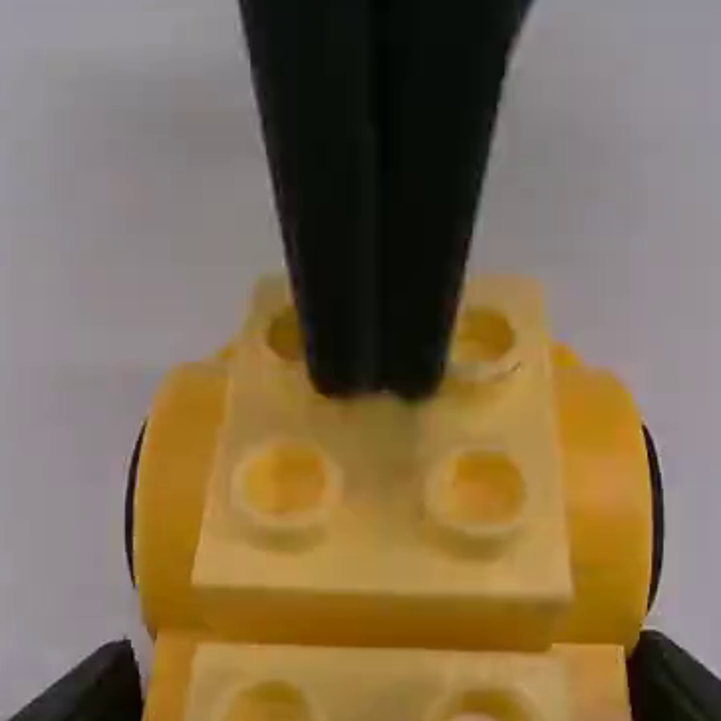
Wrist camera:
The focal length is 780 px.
Question: What's the z-distance of the yellow vehicle at pixel (382, 590) from the camera (m)? Just the number.
Answer: 0.063

Question: which way in the cam pic up or down so the jaws face the yellow vehicle at pixel (382, 590)
Answer: up

